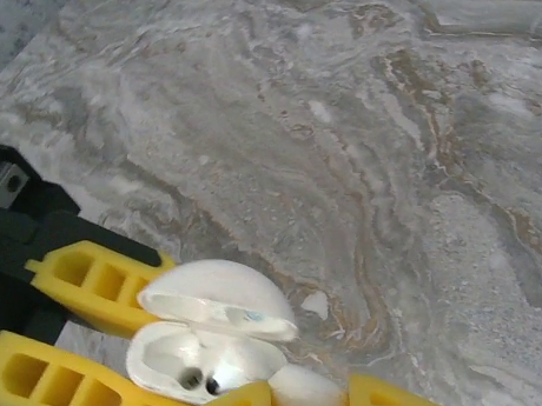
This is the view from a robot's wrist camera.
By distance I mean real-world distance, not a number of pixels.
Operator: What's the spatial distance between pixel (170,11) and pixel (421,390)?
Robot: 50.0 centimetres
Operator: How far is pixel (243,283) from me, looking through this camera?
Robot: 12.0 centimetres
Operator: As seen in the photo, which lies farther from the camera: pixel (111,383) or pixel (496,385)?
Robot: pixel (496,385)
Operator: Tell me if pixel (447,232) is farther away than pixel (170,11). Write 1 for yes and 0 for no.
Robot: 0
Operator: Which is closer: pixel (316,224), pixel (421,390)?
Robot: pixel (421,390)
Operator: Distance of pixel (316,224) relative to pixel (496,385)?
Robot: 16.8 centimetres
Operator: For the log: distance between pixel (447,232) and pixel (111,383)?
Robot: 25.4 centimetres
